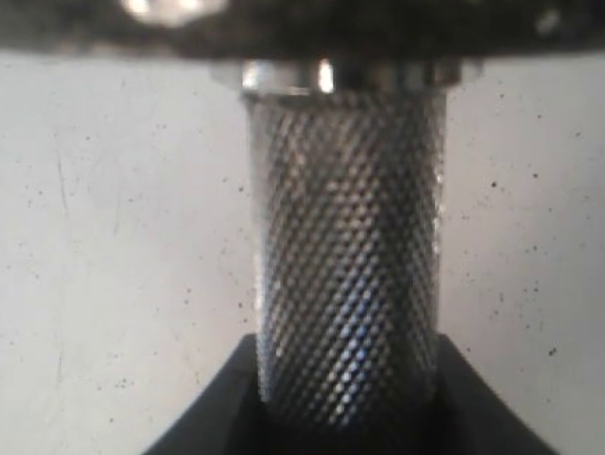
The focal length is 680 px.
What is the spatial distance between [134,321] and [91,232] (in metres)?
0.02

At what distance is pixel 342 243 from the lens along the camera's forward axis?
8.1 centimetres

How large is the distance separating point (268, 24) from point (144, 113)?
0.12 m

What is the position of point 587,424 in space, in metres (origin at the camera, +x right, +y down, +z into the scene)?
(0.069, 0.048, 0.167)

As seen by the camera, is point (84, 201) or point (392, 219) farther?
point (84, 201)

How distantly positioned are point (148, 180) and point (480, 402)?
0.11 meters

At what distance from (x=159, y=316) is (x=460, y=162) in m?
0.08

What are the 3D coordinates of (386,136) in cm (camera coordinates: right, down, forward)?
(1.0, -1.0, 7.8)

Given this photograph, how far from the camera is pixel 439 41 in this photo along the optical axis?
0.06 m

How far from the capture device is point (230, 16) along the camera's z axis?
6.0cm

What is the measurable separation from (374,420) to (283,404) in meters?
0.01

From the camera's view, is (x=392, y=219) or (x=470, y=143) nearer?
(x=392, y=219)

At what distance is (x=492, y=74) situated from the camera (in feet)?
0.55

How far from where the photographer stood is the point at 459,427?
85 millimetres

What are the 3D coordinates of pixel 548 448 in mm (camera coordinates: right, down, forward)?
(29, 26, 81)

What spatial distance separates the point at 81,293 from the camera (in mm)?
171

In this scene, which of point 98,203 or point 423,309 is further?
point 98,203

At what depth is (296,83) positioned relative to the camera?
0.07 metres

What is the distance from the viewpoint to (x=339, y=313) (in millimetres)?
84

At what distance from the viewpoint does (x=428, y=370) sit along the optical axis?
95 millimetres

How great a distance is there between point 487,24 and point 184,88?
12.0cm
